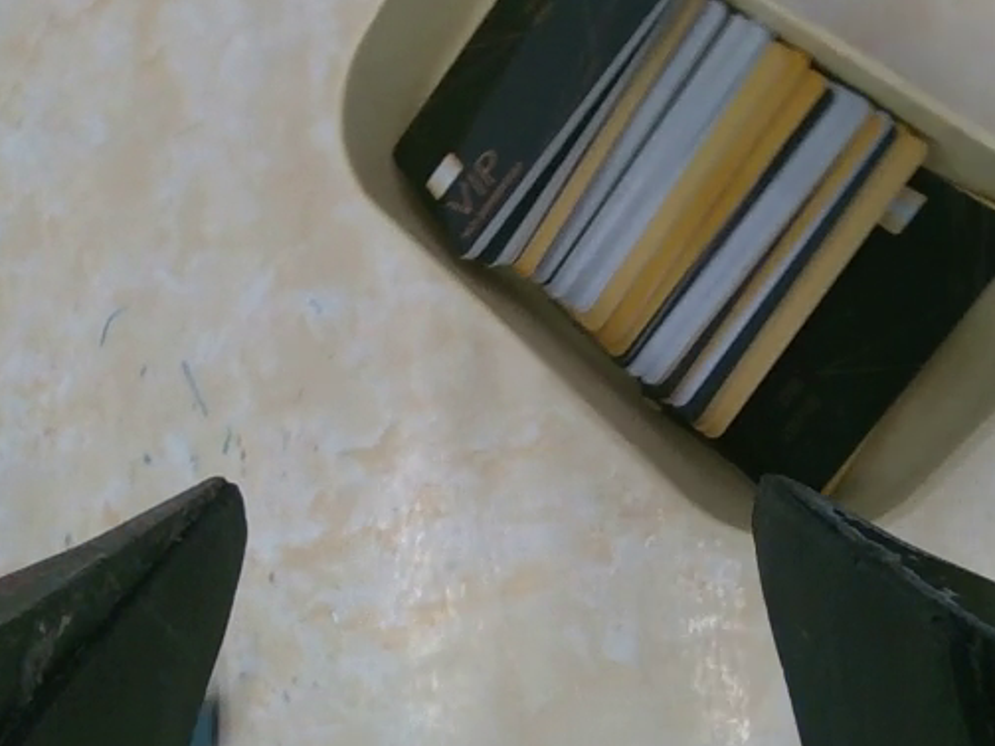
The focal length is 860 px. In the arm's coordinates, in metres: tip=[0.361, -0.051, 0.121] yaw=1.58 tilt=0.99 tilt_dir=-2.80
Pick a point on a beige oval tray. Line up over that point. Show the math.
Beige oval tray: pixel (984, 369)
Going straight down, the gripper lands at: (623, 470)
Offset right in the picture ≈ 0.079 m
Offset up in the picture ≈ 0.024 m
Picture right, in the arm's axes = (cos(yaw), sin(yaw)) = (cos(1.58), sin(1.58)) = (-0.009, 1.000)
Picture up, in the arm's axes = (-sin(yaw), cos(yaw)) = (-1.000, -0.009)
Move = offset right * picture right + offset up * picture up = 0.079 * (-0.009, 1.000) + 0.024 * (-1.000, -0.009) = (-0.025, 0.079) m
Target = tip + move = (0.361, -0.051) + (-0.025, 0.079) = (0.336, 0.028) m
Length of the move = sqrt((-0.025)^2 + 0.079^2) = 0.083 m
Lined up before moving (within 0.02 m)? 0.083 >= 0.02, so no
